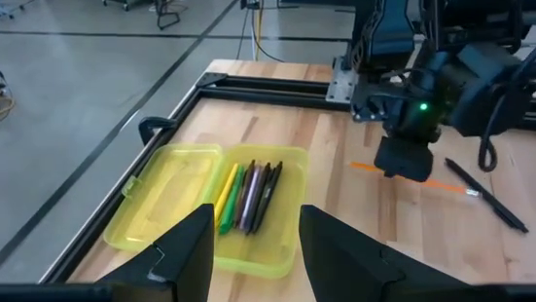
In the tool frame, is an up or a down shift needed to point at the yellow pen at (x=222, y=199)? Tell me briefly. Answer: It's down in the gripper's frame.
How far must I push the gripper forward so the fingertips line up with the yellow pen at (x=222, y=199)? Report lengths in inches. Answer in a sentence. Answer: The gripper's remaining advance to be level with the yellow pen at (x=222, y=199) is 13.7 inches.
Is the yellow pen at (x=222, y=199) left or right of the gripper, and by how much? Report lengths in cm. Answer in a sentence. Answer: Relative to the jaws, the side-to-side position of the yellow pen at (x=222, y=199) is 2.1 centimeters left.
